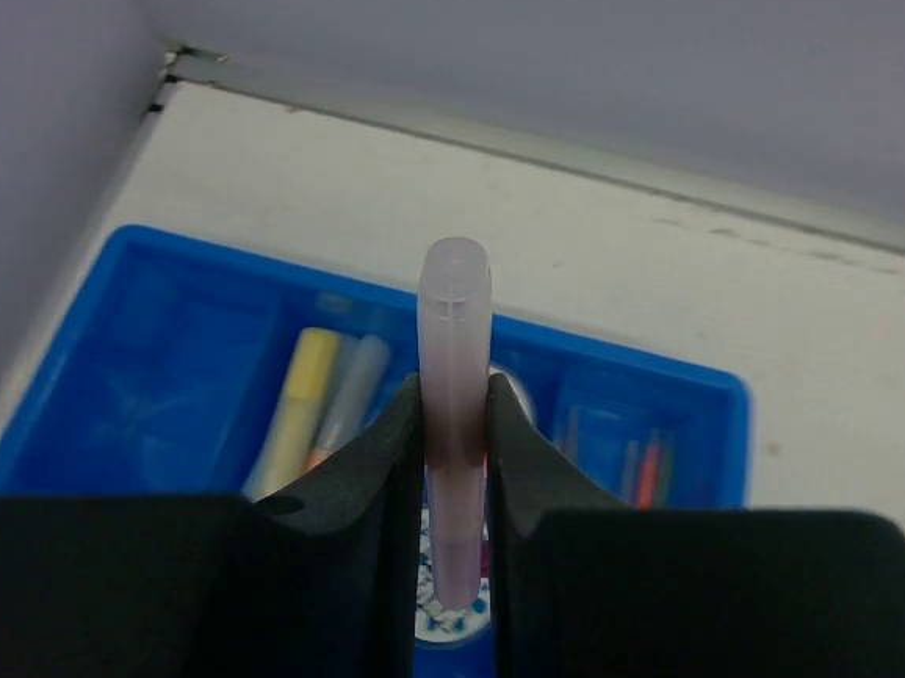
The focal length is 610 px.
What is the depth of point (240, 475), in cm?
33.7
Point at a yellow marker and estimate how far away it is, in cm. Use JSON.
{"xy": [277, 467], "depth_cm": 33.0}
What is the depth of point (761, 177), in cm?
44.2
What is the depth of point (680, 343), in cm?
40.1
